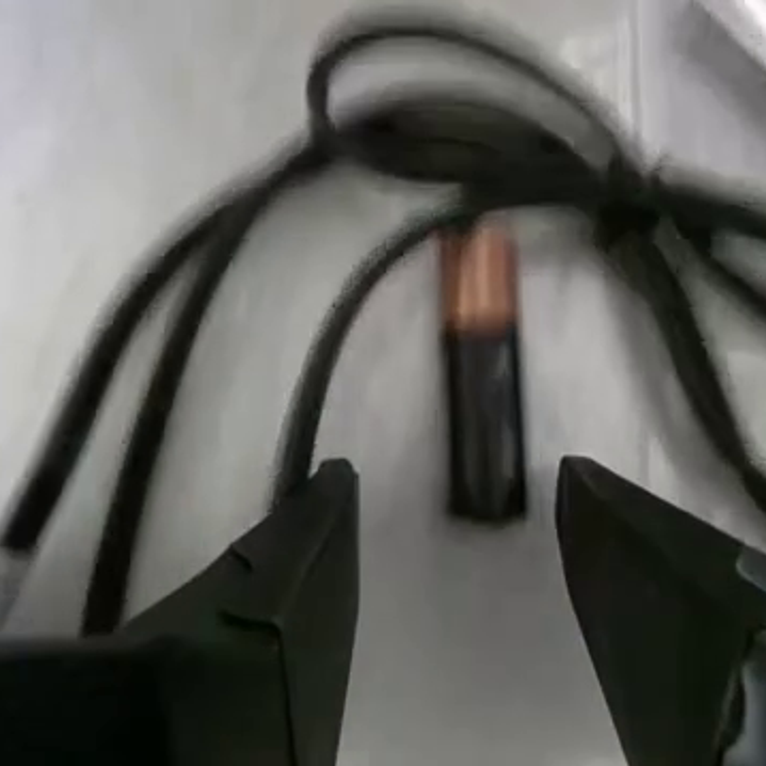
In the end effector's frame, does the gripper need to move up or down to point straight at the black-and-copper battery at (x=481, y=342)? In the tool frame, the vertical direction toward the black-and-copper battery at (x=481, y=342) is up.
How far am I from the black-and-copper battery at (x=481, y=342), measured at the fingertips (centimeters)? Right now, the black-and-copper battery at (x=481, y=342) is 2.7 centimeters from the gripper tips.
